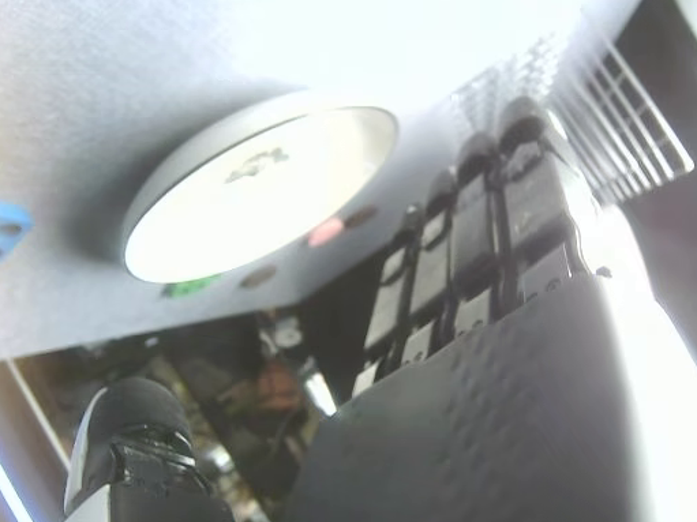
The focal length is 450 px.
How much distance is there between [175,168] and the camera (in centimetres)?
20.2

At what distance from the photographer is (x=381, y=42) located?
9.89 inches

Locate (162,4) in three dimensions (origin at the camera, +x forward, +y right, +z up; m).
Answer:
(0.159, -0.060, 0.084)

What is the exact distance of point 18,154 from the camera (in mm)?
182

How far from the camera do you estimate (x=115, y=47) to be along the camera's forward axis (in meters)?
0.164

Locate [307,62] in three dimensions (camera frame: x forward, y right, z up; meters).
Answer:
(0.231, -0.019, 0.097)

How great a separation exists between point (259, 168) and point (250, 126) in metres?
0.091

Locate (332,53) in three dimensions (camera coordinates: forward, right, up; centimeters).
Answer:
(23.5, -0.8, 10.4)

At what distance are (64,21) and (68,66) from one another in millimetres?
18

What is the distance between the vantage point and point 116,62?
16.9 centimetres

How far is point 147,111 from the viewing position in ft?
0.654

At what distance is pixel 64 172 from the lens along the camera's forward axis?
0.675 ft

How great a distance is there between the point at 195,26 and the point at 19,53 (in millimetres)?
56

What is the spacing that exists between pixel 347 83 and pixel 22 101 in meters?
0.160

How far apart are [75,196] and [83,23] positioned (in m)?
0.097

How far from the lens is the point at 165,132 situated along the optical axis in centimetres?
21.9

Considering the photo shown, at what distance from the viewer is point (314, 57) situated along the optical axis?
0.230 m

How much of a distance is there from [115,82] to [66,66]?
0.019m
